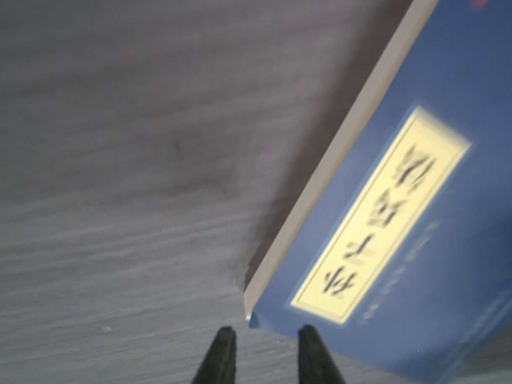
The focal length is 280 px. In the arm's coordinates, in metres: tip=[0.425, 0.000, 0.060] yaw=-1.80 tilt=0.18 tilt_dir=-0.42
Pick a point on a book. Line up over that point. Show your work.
Book: pixel (494, 141)
Spot straight below the gripper: (259, 281)
Offset right in the picture ≈ 0.090 m
Offset up in the picture ≈ 0.059 m
Picture right, in the arm's axes = (cos(yaw), sin(yaw)) = (cos(-1.80), sin(-1.80)) = (-0.227, -0.974)
Picture up, in the arm's axes = (-sin(yaw), cos(yaw)) = (0.974, -0.227)
Move = offset right · picture right + offset up · picture up = 0.090 · (-0.227, -0.974) + 0.059 · (0.974, -0.227) = (0.037, -0.101) m
New position = tip + move = (0.425, 0.000) + (0.037, -0.101) = (0.462, -0.101) m
Length of the move = √(0.037² + (-0.101)²) = 0.108 m
Already lined up (within 0.02 m)? 0.108 ≥ 0.02, so no
